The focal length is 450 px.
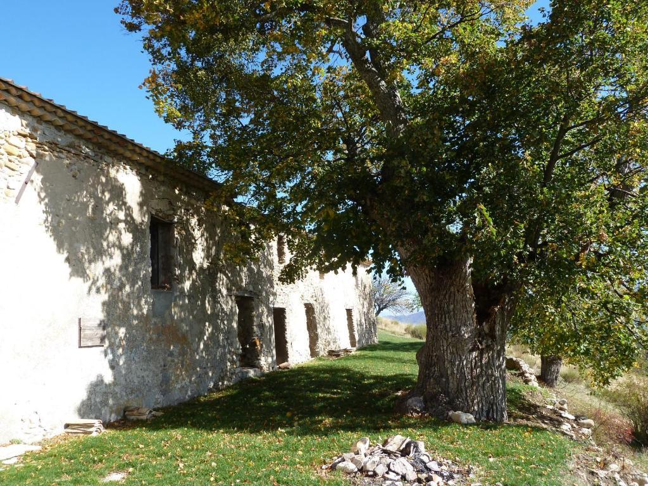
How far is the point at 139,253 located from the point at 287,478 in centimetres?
613

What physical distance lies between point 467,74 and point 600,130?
9.19 feet

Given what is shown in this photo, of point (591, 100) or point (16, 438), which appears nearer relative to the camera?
point (16, 438)

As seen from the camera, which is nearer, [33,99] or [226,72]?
[33,99]

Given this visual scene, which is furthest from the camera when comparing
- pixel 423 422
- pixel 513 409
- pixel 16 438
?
pixel 513 409

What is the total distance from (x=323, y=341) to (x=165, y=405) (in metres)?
9.90

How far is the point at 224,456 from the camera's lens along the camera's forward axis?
643 centimetres

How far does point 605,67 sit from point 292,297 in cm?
1226

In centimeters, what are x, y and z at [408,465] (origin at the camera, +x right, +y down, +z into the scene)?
(107, 282, 576)

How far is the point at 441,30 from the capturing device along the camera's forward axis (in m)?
9.80

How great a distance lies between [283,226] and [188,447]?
593 cm

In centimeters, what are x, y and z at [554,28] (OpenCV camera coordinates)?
(400, -372, 789)

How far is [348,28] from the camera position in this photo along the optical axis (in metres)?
9.66

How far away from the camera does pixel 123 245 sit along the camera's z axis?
9.36m

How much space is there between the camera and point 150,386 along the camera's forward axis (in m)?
9.57

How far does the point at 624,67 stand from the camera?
775 cm

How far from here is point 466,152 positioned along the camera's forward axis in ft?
28.8

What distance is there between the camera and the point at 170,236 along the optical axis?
1098cm

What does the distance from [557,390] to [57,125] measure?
15633 millimetres

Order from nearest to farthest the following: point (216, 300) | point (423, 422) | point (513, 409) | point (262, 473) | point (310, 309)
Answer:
point (262, 473)
point (423, 422)
point (513, 409)
point (216, 300)
point (310, 309)

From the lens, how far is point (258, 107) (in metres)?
11.4

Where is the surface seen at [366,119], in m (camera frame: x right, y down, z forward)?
(1.08, -3.14, 11.52)
